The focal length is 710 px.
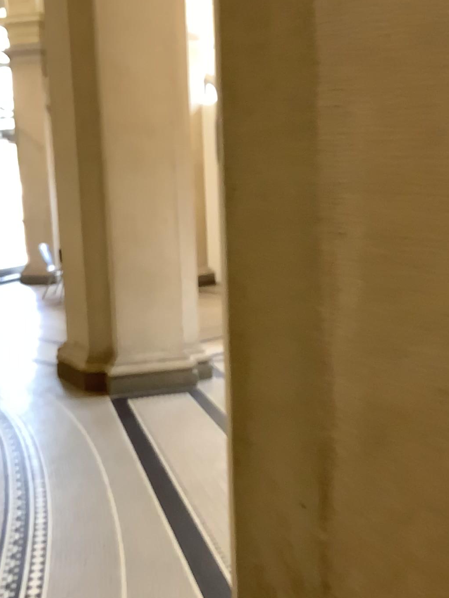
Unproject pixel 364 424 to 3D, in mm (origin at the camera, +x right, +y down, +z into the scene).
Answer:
(189, 170, 964)

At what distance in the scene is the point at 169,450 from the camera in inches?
164

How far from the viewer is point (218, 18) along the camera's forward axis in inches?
46.4

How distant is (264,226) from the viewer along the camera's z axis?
45.9 inches

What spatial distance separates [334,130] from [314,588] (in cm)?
78

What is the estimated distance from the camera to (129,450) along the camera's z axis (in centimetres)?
418

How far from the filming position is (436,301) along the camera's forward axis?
0.92 metres

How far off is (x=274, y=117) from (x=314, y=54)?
111 millimetres

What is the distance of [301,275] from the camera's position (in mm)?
1155

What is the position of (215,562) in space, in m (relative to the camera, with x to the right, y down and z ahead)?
(-0.04, 1.06, 2.86)

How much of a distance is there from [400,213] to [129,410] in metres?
4.19

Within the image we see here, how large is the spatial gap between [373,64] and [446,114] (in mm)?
109

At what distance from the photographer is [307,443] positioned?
1.19 meters

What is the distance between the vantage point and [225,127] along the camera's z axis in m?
1.23

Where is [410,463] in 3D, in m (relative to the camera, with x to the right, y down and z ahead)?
(0.25, 0.22, 0.96)

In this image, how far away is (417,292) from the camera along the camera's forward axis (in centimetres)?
92

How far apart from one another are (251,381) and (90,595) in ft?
6.00
